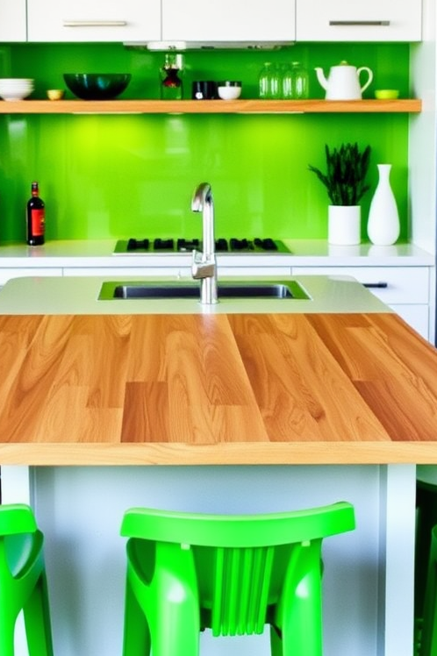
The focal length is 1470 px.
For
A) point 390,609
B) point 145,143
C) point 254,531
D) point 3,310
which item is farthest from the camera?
point 145,143

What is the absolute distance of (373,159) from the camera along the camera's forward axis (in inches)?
247

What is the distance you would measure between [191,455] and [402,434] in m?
0.36

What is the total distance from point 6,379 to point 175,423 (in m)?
0.55

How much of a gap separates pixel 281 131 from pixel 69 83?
36.6 inches

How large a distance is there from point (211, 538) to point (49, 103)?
12.7 ft

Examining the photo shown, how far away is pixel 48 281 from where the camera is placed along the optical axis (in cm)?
474

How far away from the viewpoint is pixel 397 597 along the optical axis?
2688 mm

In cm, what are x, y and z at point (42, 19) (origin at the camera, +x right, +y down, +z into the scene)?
(-68, -119, 573)

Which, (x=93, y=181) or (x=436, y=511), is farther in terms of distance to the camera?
(x=93, y=181)

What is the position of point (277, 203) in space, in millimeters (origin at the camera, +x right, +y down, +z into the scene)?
(251, -530, 6298)

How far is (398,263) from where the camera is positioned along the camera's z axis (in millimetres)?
5596

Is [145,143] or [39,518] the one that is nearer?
[39,518]

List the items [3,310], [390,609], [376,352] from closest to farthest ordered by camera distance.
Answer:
1. [390,609]
2. [376,352]
3. [3,310]

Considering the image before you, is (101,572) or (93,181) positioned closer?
(101,572)

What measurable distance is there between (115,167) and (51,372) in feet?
10.8

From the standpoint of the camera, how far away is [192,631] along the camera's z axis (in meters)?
2.33

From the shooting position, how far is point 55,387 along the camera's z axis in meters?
2.89

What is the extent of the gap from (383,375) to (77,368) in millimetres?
634

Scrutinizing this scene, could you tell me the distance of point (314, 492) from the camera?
2.85m

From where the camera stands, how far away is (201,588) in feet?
8.17

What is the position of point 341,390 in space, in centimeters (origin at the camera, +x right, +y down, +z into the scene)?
(24, 12, 287)

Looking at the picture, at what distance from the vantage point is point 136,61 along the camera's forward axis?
6.19m
